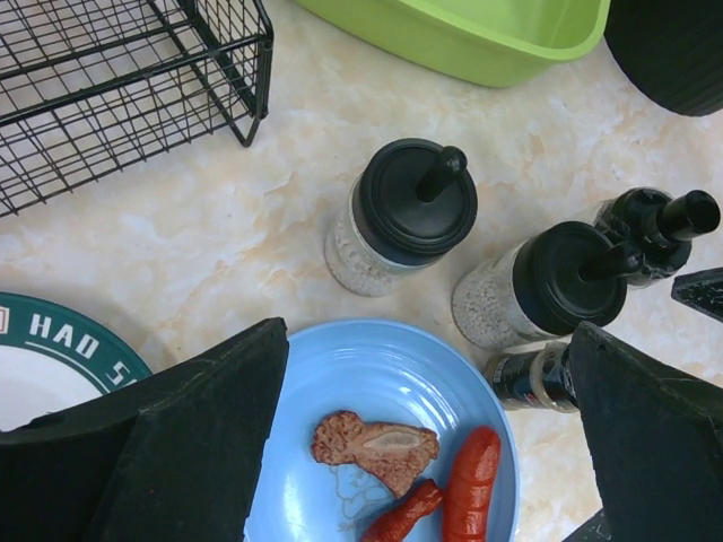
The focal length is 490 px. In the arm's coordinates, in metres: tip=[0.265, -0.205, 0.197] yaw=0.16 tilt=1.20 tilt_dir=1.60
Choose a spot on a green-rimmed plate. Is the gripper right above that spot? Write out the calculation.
Green-rimmed plate: at (31, 360)
Going straight down, the gripper lands at: (330, 380)
Gap right in the image ≈ -0.158 m
Gap up in the image ≈ 0.004 m
Image right, in the arm's axes = (cos(yaw), sin(yaw)) = (cos(0.16), sin(0.16)) = (0.987, 0.159)
Image up, in the arm's axes = (-sin(yaw), cos(yaw)) = (-0.159, 0.987)
Move = gap right × image right + gap up × image up = -0.158 × (0.987, 0.159) + 0.004 × (-0.159, 0.987) = (-0.157, -0.021) m
New position = tip + move = (0.265, -0.205) + (-0.157, -0.021) = (0.108, -0.226) m
Distance to move = √((-0.157)² + (-0.021)²) = 0.158 m
Lined up (within 0.02 m)? 0.158 ≥ 0.02, so no
